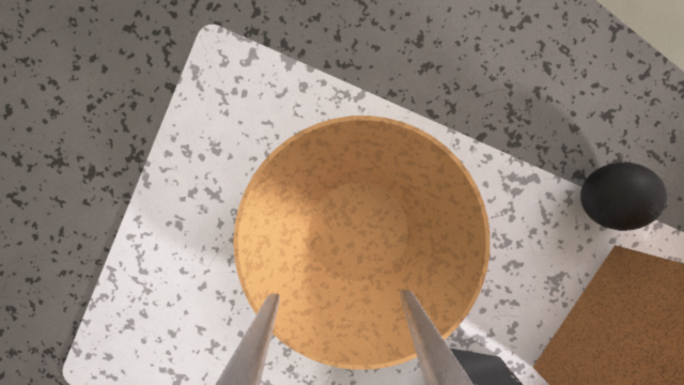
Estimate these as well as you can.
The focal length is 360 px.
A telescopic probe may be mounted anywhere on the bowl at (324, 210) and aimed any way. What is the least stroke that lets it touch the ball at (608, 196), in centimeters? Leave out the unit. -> 6.5
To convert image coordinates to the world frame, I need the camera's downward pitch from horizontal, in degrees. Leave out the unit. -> 87
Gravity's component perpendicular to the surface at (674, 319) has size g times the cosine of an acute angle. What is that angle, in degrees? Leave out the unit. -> 90
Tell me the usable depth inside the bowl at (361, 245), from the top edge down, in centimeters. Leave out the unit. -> 3.8
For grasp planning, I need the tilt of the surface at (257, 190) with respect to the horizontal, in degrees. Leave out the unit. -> 57
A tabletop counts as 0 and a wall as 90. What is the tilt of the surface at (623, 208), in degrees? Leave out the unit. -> 37
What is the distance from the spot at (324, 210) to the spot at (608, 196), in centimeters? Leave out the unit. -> 14.9
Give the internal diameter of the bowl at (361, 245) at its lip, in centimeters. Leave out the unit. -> 12.1
